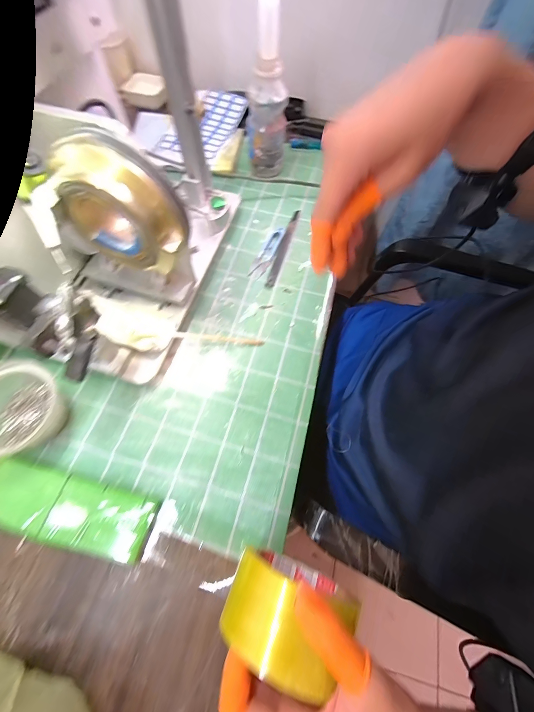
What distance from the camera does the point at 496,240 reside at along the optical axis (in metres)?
0.60

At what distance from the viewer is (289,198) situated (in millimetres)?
488

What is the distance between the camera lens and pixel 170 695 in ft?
0.78

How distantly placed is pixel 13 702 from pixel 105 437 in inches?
7.91

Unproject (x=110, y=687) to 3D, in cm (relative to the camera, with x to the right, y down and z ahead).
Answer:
(-13.6, 28.7, 23.7)

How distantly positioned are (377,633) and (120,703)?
0.93 meters

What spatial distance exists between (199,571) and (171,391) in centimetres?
19.1

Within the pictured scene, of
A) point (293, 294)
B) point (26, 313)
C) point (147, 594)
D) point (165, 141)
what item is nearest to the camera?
point (147, 594)

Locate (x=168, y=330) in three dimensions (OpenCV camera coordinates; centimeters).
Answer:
(-12.4, -3.3, 34.5)

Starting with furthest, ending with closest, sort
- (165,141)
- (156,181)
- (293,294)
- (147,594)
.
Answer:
(165,141), (293,294), (147,594), (156,181)

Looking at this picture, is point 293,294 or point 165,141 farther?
point 165,141

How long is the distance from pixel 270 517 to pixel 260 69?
58.4cm

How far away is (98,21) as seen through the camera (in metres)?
0.29

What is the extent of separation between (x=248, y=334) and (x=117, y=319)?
0.538 ft

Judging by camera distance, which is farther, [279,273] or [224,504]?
[279,273]

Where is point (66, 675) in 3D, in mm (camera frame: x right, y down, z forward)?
(-171, 273, 234)

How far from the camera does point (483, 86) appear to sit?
18.4cm

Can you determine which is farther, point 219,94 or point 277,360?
point 219,94

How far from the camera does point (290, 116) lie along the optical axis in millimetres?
569

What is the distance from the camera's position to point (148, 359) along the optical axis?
13.19 inches

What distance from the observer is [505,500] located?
17.6 centimetres

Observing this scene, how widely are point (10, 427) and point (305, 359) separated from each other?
1.141 feet

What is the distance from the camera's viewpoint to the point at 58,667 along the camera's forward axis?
0.24 m
